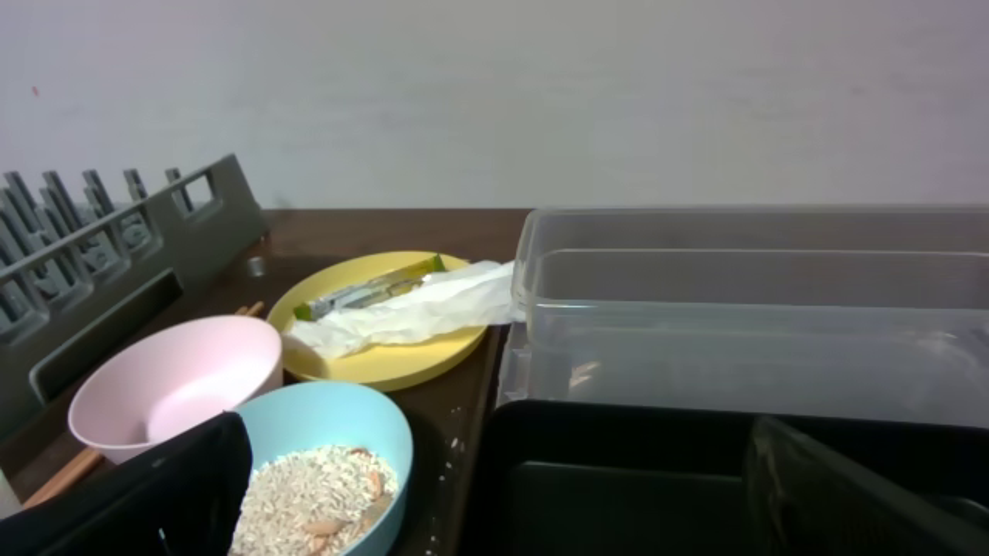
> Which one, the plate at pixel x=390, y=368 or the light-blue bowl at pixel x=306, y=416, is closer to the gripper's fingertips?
the light-blue bowl
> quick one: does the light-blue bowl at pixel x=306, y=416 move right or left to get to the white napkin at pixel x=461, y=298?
right
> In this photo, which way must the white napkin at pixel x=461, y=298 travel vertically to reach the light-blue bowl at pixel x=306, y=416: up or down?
down
